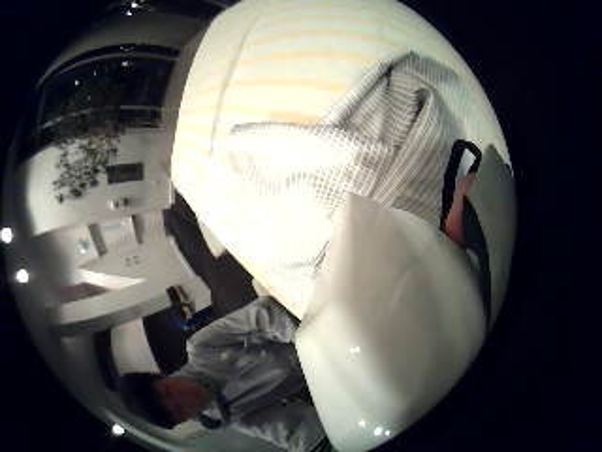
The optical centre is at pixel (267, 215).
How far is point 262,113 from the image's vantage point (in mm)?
239

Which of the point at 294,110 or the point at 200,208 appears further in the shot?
the point at 200,208

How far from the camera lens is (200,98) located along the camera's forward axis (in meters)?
0.382

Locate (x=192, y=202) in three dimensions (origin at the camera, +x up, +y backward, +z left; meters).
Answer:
(0.051, -0.510, 0.278)

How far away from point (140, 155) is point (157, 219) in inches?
55.58

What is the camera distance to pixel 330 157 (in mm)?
127

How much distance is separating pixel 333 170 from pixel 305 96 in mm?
148

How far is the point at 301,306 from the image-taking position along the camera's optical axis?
0.862 ft

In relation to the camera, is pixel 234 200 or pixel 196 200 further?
pixel 196 200

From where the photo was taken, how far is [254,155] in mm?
181

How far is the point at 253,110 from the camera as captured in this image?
0.824 feet

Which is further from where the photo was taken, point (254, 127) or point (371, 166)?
point (254, 127)

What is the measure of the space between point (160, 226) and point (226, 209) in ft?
10.988

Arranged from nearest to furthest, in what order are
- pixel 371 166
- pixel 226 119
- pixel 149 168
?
pixel 371 166
pixel 226 119
pixel 149 168

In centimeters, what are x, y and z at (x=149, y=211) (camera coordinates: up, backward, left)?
(8.1, -237.8, 230.8)

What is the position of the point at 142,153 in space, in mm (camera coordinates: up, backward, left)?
(1023, -1789, 2041)

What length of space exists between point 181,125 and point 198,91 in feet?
0.583

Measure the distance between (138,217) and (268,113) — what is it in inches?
129.82

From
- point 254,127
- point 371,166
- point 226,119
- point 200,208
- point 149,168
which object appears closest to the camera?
point 371,166

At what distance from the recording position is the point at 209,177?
15.42 inches

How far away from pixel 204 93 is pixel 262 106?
0.307m

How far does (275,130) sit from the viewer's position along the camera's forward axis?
0.487 ft

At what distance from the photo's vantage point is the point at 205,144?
38.3 centimetres
